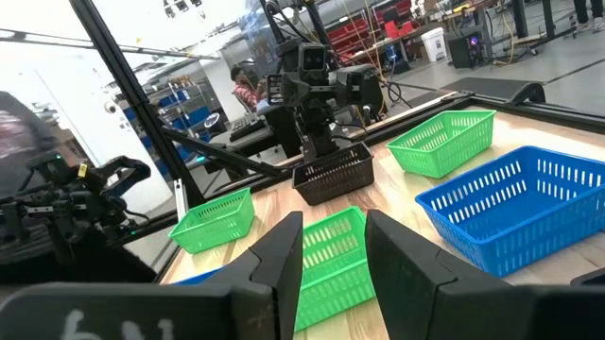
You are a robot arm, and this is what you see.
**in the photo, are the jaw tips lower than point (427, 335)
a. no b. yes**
a

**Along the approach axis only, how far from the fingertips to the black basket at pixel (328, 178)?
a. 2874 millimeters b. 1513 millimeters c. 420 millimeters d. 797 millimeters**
c

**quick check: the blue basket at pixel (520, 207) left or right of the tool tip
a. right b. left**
a

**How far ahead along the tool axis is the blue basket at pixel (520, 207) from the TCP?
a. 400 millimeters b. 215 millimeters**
b

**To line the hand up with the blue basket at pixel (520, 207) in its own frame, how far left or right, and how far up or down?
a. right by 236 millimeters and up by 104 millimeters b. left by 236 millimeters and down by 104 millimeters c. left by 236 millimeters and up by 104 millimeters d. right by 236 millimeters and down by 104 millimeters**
d

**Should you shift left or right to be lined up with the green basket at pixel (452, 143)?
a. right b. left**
a

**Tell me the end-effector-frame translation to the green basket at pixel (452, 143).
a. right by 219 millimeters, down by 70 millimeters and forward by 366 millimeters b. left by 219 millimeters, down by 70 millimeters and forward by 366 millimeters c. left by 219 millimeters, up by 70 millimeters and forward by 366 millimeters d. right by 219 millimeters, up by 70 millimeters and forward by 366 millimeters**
a

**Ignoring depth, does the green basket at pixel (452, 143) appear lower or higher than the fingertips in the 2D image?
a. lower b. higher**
b

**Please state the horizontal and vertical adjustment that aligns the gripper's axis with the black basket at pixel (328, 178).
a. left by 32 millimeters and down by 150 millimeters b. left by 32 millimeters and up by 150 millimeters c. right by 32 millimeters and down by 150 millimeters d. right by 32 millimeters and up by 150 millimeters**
c

